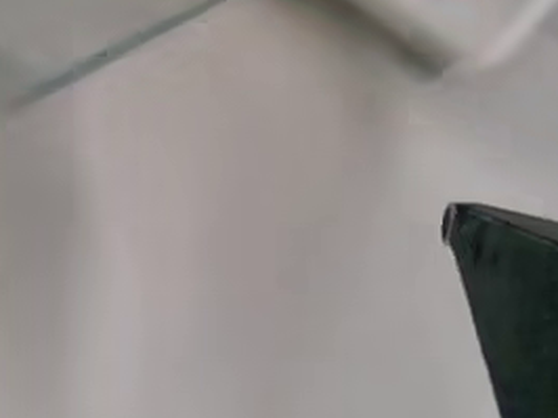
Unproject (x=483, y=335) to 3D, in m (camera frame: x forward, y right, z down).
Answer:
(0.102, 0.023, 0.015)

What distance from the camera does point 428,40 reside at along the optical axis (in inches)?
10.12

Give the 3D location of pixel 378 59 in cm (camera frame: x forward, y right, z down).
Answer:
(28.9, 3.3, -5.1)

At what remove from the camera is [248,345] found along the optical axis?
19.6cm

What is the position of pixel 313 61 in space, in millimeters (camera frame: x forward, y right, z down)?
(277, 11, -48)

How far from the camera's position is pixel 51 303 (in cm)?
18.5

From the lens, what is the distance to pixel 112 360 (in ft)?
0.597

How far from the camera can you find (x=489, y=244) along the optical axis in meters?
0.101

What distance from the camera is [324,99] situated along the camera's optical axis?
0.880 ft

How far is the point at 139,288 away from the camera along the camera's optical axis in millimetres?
197

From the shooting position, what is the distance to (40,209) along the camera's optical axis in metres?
0.201

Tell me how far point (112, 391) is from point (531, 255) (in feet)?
0.365

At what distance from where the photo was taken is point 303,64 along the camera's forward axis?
0.275 metres

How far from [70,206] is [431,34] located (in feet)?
0.395
